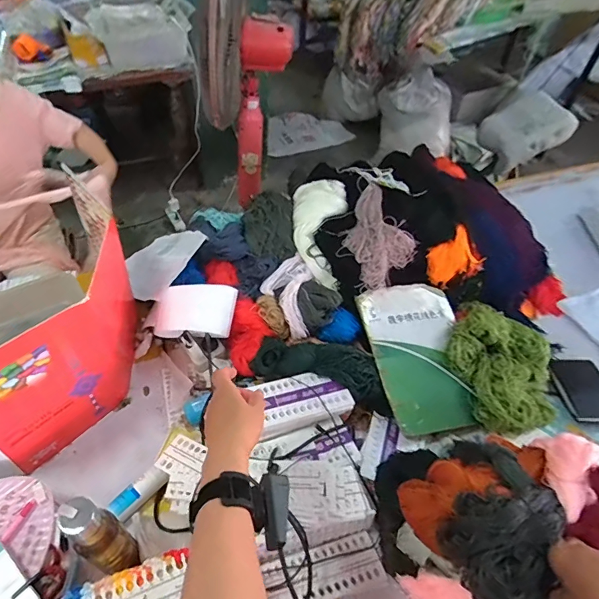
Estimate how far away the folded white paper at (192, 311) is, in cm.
89.0
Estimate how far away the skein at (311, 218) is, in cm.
96.2
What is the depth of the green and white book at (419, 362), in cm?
83.4
